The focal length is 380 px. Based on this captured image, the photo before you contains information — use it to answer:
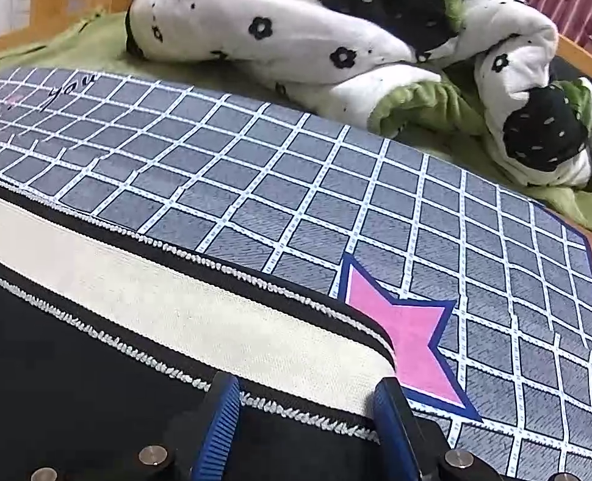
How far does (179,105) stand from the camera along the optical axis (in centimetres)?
35.8

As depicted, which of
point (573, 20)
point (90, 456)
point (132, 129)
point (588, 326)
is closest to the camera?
point (90, 456)

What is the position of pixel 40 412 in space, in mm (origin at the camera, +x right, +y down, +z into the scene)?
(-90, 56, 98)

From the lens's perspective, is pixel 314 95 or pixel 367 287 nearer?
pixel 367 287

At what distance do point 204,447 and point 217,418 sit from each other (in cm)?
1.2

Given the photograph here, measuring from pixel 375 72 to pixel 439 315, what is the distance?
274mm

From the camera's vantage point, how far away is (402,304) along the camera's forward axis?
22.4 cm

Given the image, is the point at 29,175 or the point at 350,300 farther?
the point at 29,175

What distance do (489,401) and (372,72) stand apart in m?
0.33

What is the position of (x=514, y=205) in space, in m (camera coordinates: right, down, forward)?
(0.222, -0.042, 0.340)

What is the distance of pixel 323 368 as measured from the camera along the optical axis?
0.11 metres

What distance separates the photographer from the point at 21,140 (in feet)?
0.95

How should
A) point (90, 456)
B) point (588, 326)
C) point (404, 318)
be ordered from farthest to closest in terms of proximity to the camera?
point (588, 326) > point (404, 318) > point (90, 456)

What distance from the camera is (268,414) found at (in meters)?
0.10

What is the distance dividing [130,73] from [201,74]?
0.364ft

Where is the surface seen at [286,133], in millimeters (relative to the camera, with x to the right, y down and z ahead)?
(-9, -103, 351)

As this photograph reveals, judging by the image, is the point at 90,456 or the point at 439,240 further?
the point at 439,240

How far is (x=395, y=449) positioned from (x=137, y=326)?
0.09m

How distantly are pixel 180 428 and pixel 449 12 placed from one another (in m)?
0.45

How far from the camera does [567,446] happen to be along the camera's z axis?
0.16 metres

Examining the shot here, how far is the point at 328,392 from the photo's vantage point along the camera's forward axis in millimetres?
107

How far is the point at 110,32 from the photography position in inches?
25.32

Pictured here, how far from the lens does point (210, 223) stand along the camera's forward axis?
9.69 inches
